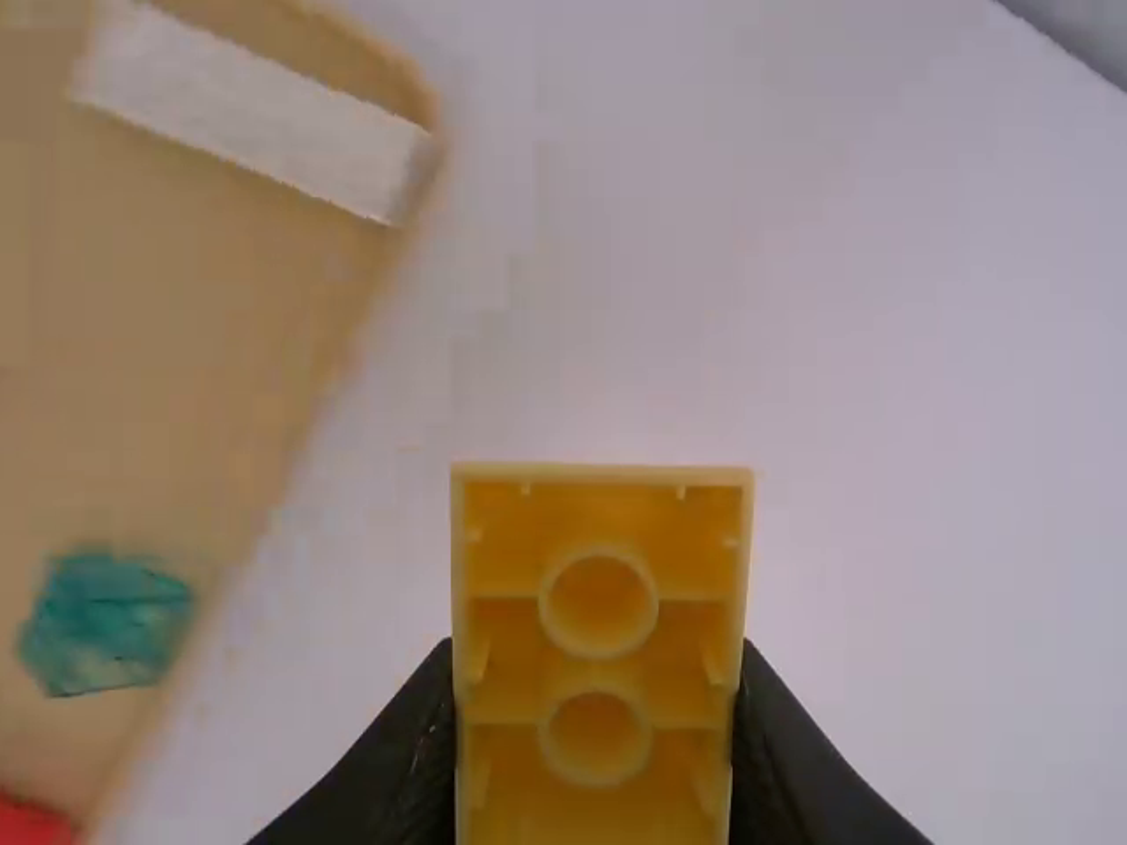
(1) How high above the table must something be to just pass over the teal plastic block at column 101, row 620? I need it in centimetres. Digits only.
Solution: 1.9
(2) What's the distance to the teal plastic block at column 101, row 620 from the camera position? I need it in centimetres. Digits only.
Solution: 21.2
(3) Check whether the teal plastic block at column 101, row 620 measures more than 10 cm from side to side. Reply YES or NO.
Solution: NO
